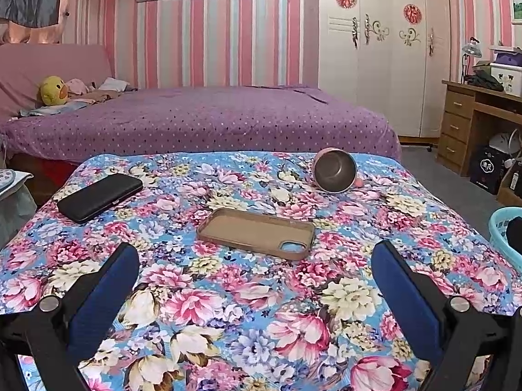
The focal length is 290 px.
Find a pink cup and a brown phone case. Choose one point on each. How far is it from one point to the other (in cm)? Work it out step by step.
Pink cup: pixel (335, 171), depth ≈ 48.7 cm
Brown phone case: pixel (256, 233), depth ≈ 36.7 cm
Offset across the image ≈ 16.1 cm
Depth offset = 48.7 − 36.7 = 12.0 cm
Straight-line distance = √(offset across the image² + depth offset²) = √(16.1² + 12.0²) = 20.1 cm
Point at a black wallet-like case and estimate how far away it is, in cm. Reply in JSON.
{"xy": [100, 197], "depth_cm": 41.8}
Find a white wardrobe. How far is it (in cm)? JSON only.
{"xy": [382, 48], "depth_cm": 235.7}
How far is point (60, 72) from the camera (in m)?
1.841
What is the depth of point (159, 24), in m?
2.720
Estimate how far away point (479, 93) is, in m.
1.605
